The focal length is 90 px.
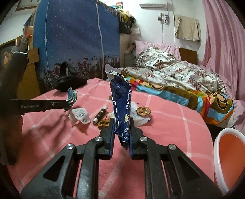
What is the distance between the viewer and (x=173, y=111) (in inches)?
8.69

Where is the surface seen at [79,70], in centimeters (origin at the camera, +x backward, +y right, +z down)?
(-96.8, -46.9, -30.3)

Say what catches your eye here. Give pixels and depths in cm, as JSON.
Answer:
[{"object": "receipt-looking slip", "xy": [80, 117], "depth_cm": 16.6}, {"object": "dark blue snack bag", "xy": [122, 104], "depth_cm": 12.0}]

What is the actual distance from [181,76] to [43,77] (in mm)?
1370

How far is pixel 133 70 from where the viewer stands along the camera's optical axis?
857 millimetres

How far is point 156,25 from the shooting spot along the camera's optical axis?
72.98 inches

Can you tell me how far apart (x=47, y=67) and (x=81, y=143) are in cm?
89.7

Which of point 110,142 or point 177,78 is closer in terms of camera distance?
point 110,142

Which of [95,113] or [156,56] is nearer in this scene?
[95,113]

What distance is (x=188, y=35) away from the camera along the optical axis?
1.514 metres

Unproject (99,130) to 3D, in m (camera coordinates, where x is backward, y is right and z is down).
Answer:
(-0.165, -0.038, 0.062)

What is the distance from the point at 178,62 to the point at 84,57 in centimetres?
119.7

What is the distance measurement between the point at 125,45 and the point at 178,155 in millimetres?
2439

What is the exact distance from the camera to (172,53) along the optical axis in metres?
1.900

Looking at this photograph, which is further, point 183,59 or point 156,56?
point 183,59

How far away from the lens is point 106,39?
1267 mm

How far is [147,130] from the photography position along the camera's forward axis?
163 mm

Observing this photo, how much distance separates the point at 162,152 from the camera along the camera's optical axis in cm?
6.1
